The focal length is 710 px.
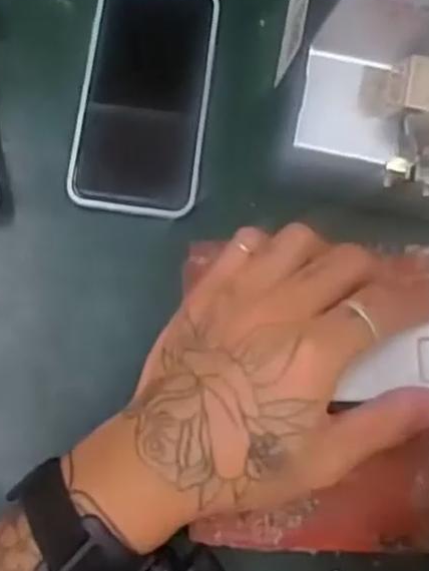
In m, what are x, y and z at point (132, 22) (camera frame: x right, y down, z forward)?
(-0.049, -0.159, 0.411)

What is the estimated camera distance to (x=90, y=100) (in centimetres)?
40.4

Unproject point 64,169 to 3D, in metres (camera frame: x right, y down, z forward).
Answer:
(-0.087, -0.067, 0.399)

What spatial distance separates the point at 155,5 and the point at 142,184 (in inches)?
4.45

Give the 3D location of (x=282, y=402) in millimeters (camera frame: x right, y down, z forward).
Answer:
(26, 46, 302)

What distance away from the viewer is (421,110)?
33.0 centimetres

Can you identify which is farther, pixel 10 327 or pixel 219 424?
pixel 10 327

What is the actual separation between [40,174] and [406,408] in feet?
0.74

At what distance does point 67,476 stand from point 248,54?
26.3cm

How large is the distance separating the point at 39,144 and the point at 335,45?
6.84 inches

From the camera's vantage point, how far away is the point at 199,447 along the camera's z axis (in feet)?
1.01

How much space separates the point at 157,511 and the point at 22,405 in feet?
0.38

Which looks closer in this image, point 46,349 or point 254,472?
point 254,472

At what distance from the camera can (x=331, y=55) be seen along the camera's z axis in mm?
345

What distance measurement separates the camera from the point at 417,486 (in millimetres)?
367

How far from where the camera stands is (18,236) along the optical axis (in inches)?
15.49

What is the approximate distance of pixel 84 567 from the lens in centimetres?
30.4

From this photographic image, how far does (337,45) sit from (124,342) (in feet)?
0.65

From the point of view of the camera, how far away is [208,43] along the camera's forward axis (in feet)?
1.35

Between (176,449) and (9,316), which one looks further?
(9,316)

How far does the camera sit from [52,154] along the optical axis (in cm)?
39.9
